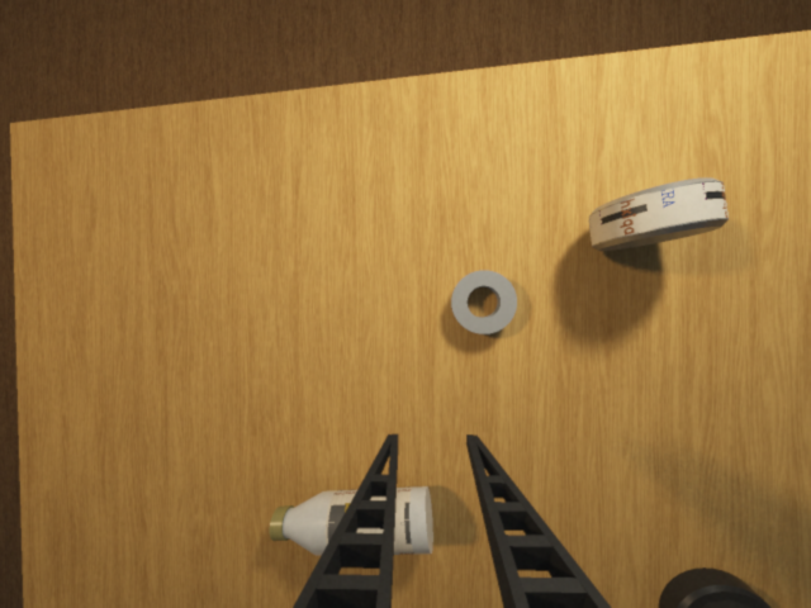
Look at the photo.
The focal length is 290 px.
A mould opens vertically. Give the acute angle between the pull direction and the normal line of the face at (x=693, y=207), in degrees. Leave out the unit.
0

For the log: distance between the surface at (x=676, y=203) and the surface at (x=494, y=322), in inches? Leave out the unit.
6.2

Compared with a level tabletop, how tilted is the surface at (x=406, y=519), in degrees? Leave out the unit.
35

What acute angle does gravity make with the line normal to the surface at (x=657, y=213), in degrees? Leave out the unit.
28

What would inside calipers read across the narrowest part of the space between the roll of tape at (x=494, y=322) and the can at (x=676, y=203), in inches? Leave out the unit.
3.0

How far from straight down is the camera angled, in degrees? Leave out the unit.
8

